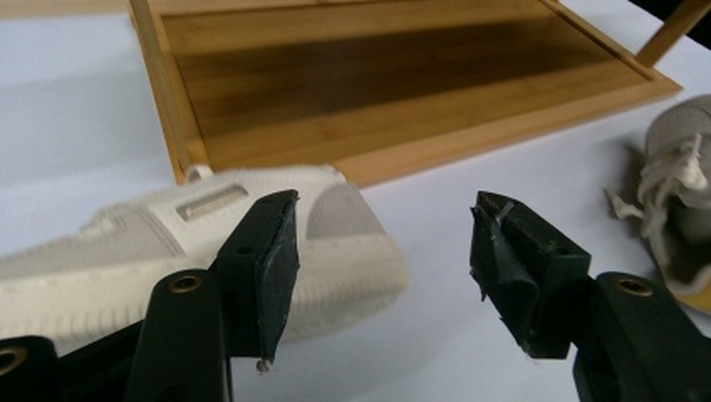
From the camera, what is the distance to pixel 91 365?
62 millimetres

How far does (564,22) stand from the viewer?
1.375 ft

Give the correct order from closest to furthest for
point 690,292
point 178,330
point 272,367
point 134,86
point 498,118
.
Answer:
point 178,330, point 272,367, point 690,292, point 134,86, point 498,118

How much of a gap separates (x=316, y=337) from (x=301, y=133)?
132mm

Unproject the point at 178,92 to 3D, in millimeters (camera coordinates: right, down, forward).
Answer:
(-117, -72, 239)

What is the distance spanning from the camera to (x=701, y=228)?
0.219m

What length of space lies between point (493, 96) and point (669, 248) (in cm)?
16.4

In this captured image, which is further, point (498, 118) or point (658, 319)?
point (498, 118)

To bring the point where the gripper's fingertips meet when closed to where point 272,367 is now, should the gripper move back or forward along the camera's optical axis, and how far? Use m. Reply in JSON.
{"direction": "forward", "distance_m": 0.046}

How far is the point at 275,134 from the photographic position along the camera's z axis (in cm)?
23.7

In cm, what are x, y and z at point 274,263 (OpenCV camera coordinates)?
(-1.7, 1.3, 7.7)

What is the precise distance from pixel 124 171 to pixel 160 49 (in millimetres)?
109

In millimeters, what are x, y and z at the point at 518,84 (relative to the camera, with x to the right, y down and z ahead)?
(146, -105, 324)

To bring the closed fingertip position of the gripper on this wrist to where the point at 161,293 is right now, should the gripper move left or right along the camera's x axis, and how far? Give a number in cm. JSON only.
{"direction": "left", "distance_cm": 4.4}

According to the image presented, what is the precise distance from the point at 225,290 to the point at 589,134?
33.0 centimetres

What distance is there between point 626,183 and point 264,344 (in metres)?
0.305

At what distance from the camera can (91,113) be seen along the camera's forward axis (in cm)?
22.6

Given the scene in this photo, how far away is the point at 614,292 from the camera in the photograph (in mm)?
66

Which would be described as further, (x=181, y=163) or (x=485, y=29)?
(x=485, y=29)

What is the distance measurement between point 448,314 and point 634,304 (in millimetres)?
132

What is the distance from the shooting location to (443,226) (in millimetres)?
221

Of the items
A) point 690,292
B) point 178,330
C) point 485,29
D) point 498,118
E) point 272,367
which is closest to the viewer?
point 178,330

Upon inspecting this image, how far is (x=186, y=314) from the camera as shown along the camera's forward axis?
0.197 ft

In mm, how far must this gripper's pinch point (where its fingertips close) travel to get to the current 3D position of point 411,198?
120

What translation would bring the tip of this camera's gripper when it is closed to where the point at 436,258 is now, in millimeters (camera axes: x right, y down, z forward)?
(36, 25, 93)

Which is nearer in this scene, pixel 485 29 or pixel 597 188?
pixel 597 188

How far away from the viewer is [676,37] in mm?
346
